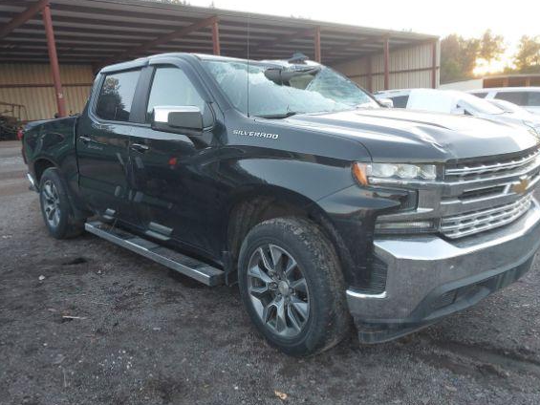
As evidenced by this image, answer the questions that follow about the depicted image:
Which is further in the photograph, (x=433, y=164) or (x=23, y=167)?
(x=23, y=167)

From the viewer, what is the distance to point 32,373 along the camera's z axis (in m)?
2.66

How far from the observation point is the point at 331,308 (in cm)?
244

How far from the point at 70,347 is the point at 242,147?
1.73m

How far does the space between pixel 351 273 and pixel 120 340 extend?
1662 millimetres

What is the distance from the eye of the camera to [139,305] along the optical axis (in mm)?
3564

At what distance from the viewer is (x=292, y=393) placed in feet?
8.05

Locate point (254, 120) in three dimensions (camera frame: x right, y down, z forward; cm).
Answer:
(-10, -51, 285)

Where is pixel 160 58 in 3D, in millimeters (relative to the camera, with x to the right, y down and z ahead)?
(-887, -1159, 3666)

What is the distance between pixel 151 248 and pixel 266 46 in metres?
21.0

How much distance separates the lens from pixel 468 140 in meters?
2.44

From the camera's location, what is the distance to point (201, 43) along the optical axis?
21.7m

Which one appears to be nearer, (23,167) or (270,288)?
(270,288)

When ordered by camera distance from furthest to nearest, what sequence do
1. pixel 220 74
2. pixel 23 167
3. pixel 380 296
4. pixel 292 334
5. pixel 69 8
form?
1. pixel 69 8
2. pixel 23 167
3. pixel 220 74
4. pixel 292 334
5. pixel 380 296

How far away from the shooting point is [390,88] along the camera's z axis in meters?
29.0

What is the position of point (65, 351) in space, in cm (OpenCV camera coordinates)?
(-133, 96, 290)

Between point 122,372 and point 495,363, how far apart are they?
2196 mm

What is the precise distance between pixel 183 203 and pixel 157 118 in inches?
26.3

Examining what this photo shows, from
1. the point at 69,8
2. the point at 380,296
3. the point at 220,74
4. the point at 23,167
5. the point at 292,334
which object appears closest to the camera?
the point at 380,296

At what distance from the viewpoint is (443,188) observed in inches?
89.2

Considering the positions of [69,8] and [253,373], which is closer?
[253,373]

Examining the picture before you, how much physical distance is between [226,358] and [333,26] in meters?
19.9

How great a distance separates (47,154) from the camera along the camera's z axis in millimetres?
5040
